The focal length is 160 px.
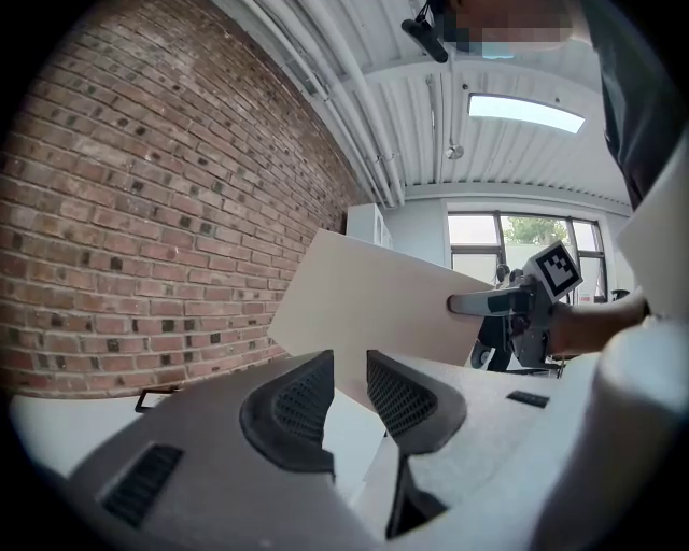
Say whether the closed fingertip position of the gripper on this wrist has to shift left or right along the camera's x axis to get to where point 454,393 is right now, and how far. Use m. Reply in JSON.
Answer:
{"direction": "right", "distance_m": 0.033}

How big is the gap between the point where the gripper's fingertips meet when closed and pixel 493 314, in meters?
0.188

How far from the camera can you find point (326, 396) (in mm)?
91

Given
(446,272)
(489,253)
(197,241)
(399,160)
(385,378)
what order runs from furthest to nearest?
(489,253), (399,160), (197,241), (446,272), (385,378)

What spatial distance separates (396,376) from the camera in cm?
7.1

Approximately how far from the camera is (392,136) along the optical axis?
60.53 inches

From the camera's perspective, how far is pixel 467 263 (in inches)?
94.48

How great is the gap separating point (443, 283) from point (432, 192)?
2792 mm

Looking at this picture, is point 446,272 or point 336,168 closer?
point 446,272

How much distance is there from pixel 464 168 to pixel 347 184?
187.0cm

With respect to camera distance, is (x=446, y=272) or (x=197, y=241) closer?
(x=446, y=272)

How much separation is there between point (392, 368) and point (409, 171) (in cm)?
278.9

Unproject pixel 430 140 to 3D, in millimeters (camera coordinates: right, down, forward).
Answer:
(1012, -1639, 1534)

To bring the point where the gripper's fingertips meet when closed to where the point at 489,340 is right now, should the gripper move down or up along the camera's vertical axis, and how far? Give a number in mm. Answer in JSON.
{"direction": "down", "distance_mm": 48}

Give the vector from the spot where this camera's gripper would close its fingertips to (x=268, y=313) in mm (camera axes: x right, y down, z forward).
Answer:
(-407, 151, 650)

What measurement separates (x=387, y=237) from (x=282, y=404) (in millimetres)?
1916

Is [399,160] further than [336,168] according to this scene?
Yes

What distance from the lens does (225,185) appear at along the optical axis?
521 millimetres

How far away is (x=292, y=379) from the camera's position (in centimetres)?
6.3

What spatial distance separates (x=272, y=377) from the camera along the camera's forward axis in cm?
6.2

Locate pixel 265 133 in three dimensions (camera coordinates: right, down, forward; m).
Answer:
(-0.431, -0.733, 0.640)

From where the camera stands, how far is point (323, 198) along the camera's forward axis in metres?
1.179

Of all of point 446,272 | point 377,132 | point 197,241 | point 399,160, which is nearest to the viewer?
point 446,272

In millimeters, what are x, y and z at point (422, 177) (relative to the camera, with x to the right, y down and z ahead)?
(1187, -1534, 2221)

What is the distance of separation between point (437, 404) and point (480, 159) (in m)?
2.880

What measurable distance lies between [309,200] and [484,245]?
9.492ft

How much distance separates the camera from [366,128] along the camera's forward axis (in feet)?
4.403
